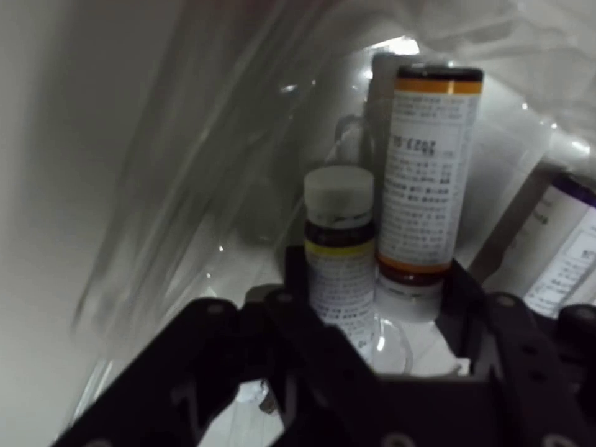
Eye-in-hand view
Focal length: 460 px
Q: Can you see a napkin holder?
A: no
Q: How far back from the lens is the surface at column 198, row 325, in m? Digits only.
A: 0.110
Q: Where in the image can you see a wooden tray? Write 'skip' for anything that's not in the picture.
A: skip
